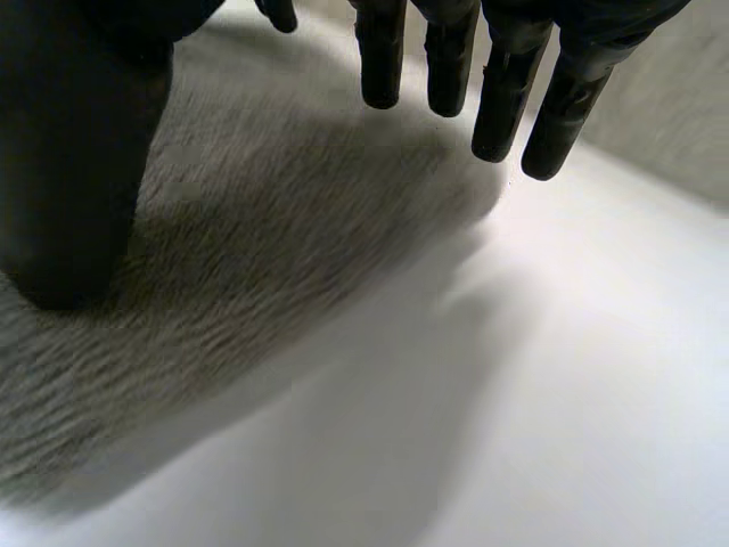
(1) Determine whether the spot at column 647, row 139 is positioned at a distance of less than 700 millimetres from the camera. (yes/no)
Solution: Yes.
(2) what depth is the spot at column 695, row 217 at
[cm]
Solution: 46.6 centimetres.
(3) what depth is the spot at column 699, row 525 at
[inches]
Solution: 5.6 inches.
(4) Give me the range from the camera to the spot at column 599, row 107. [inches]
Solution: 22.3 inches.
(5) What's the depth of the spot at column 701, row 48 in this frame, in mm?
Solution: 488 millimetres.
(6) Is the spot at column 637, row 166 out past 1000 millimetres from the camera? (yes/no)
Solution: No.
